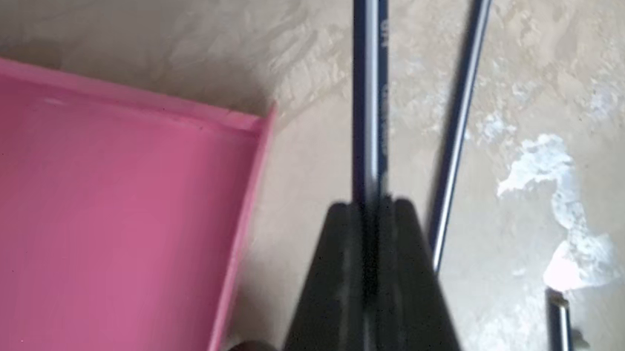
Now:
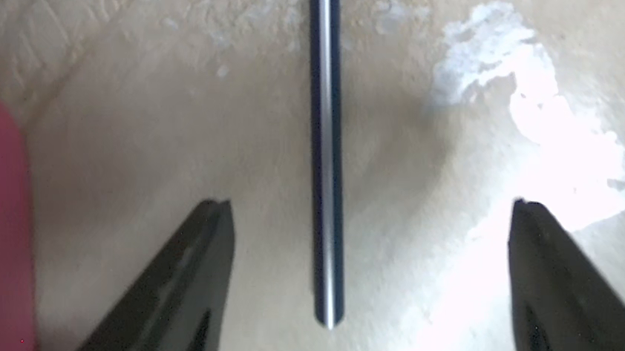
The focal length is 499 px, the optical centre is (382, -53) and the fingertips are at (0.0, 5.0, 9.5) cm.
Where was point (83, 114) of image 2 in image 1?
[307, 133]
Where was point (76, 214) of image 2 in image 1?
[282, 191]
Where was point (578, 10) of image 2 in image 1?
[598, 153]
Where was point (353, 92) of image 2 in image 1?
[463, 165]
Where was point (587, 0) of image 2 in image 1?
[605, 148]
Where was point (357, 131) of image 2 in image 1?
[460, 189]
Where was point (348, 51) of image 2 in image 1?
[466, 139]
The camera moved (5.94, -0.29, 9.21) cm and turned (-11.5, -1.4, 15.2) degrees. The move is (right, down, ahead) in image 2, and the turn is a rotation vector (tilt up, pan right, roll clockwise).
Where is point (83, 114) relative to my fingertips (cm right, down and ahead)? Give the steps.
Match in image 1: (307, 133)
Lens distortion: small
Without the rotation = (307, 133) rotated by (11.5, 1.4, -15.2) degrees = (359, 37)
Parallax in x = 359 - 83 = 276 px
Pixels from centre = 359 - 382 = -23 px
Depth = (focal length * move right - pixels from centre * move ahead) / parallax = (499 * 5.94 - (-23) * 9.21) / 276 = (2964.06 - (-211.83)) / 276 = 3175.89 / 276 = 11.5 cm
Right of the camera: about -6.9 cm
Down from the camera: about 3.6 cm
Offset = (right, down, depth) - fingertips = (-6.9, 3.6, 11.5) - (0.0, 5.0, 9.5) = (-6.9, -1.4, 2.0) cm
Would the fingertips close on that exact spot? no
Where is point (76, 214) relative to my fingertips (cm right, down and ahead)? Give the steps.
Match in image 1: (282, 191)
Lens distortion: small
Without the rotation = (282, 191) rotated by (11.5, 1.4, -15.2) degrees = (351, 91)
Parallax in x = 351 - 76 = 275 px
Pixels from centre = 351 - 382 = -31 px
Depth = (focal length * move right - pixels from centre * move ahead) / parallax = (499 * 5.94 - (-31) * 9.21) / 275 = (2964.06 - (-285.51)) / 275 = 3249.57 / 275 = 11.8 cm
Right of the camera: about -7.2 cm
Down from the camera: about 5.9 cm
Offset = (right, down, depth) - fingertips = (-7.2, 5.9, 11.8) - (0.0, 5.0, 9.5) = (-7.2, 0.9, 2.3) cm
Would the fingertips close on that exact spot? no
